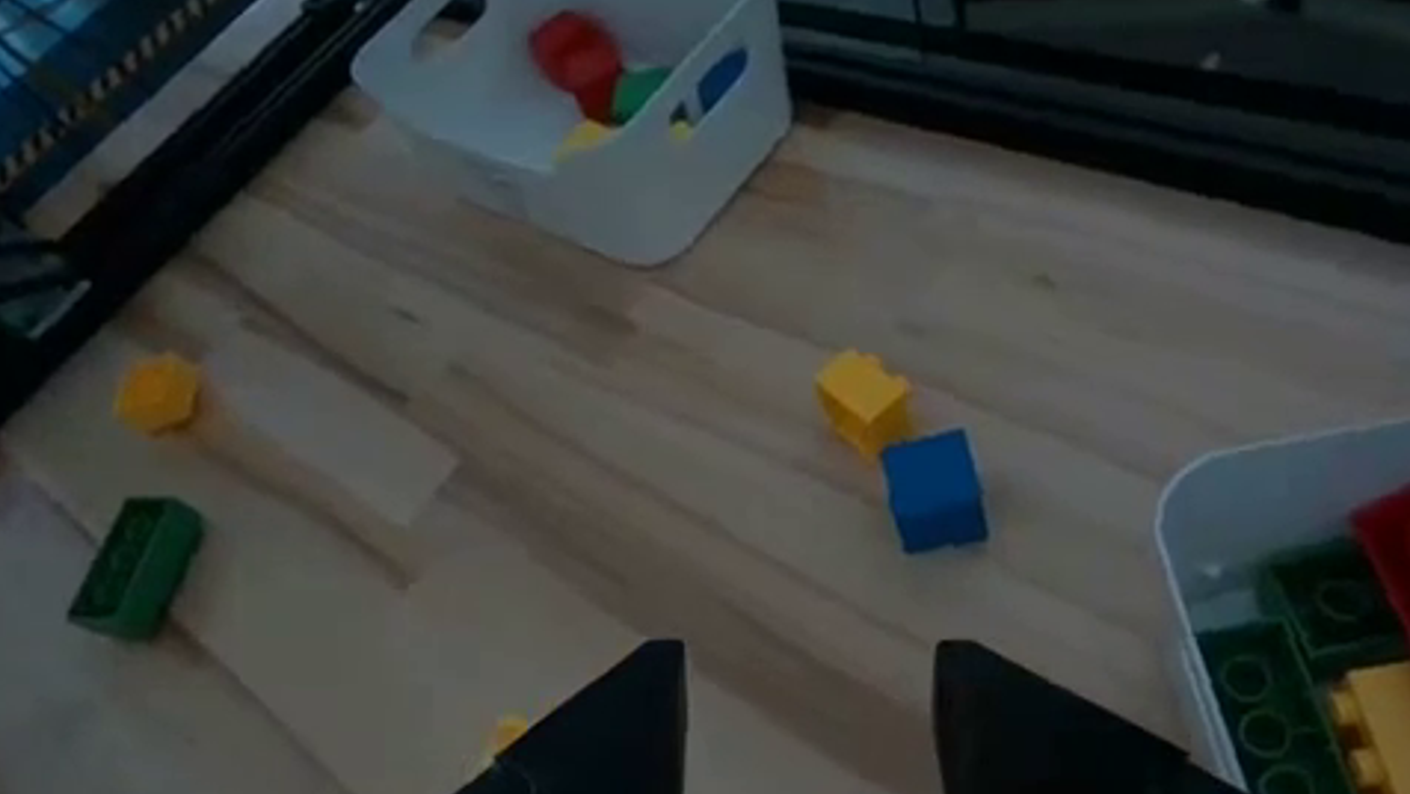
measured depth of the blue block at 937,508 (millimeters):
324
the green block at 119,605 longest dimension (millimeters):
65
measured depth of the green block at 119,605 (millimeters):
425
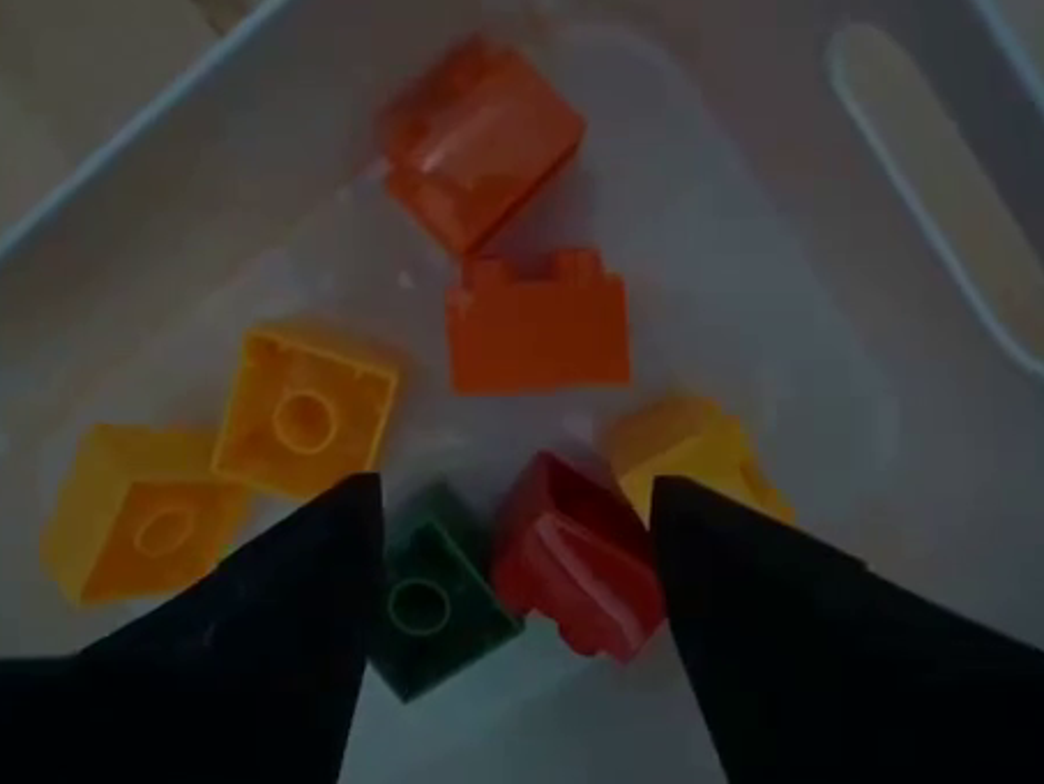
measured depth of the orange block at 540,330 (millimeters):
137
the orange block at 540,330 longest dimension (millimeters):
33
measured depth of the white plastic bin at 980,471 (millimeters):
162
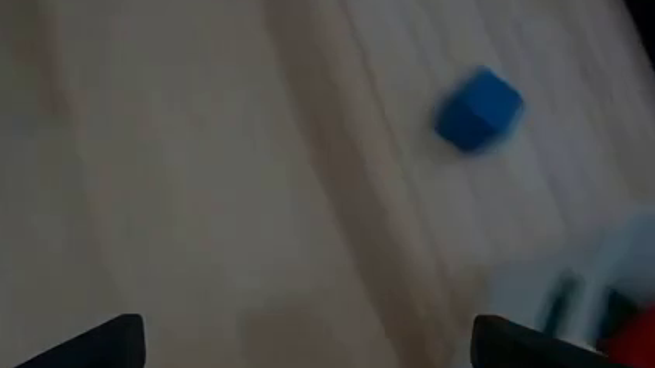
measured depth of the small blue cube at 480,111 (millimeters):
259
